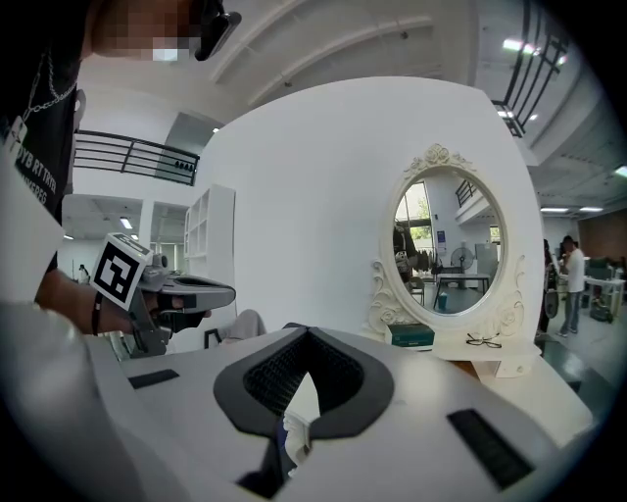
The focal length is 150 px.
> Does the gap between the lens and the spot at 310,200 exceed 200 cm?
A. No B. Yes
A
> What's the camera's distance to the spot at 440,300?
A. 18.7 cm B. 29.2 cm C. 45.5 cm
C
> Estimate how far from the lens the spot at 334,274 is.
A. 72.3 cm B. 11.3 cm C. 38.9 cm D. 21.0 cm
A
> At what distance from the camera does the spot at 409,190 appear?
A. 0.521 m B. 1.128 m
A
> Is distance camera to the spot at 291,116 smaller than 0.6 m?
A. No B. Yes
A
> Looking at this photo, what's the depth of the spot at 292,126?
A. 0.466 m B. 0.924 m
B
